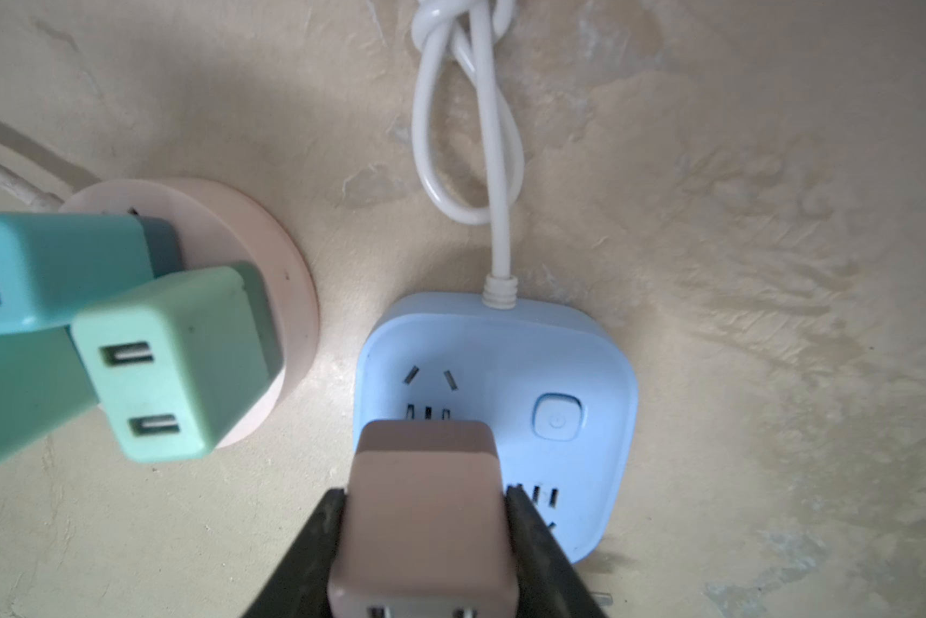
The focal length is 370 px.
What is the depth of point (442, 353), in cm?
12.2
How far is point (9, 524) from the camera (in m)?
0.228
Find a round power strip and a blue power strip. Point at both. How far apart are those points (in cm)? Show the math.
Round power strip: at (226, 228), depth ≈ 12.0 cm
Blue power strip: at (528, 369), depth ≈ 12.0 cm
Difference across the image ≈ 10.9 cm
Depth difference = 12.0 - 12.0 = 0.0 cm
Distance = √(difference across the image² + depth difference²) = √(10.9² + 0.0²) = 10.9 cm
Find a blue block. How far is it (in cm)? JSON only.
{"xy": [6, 273], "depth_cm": 8.0}
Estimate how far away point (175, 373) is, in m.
0.085
